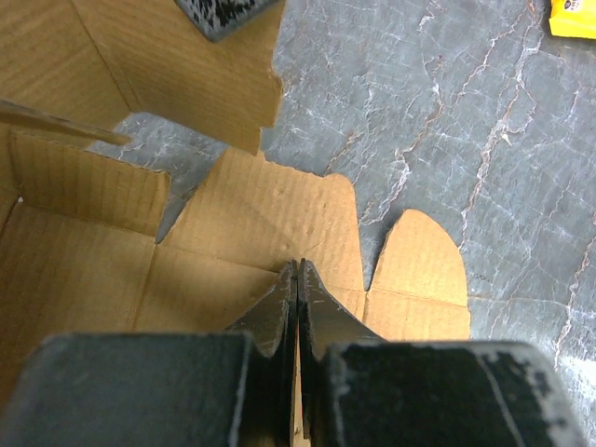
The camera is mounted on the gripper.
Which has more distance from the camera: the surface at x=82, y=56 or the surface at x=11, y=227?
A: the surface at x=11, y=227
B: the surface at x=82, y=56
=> A
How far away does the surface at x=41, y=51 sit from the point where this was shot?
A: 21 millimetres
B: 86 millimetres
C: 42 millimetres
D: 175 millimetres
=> B
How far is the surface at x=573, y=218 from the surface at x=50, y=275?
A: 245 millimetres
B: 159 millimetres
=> A
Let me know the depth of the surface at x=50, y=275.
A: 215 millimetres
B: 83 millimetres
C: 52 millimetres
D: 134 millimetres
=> D
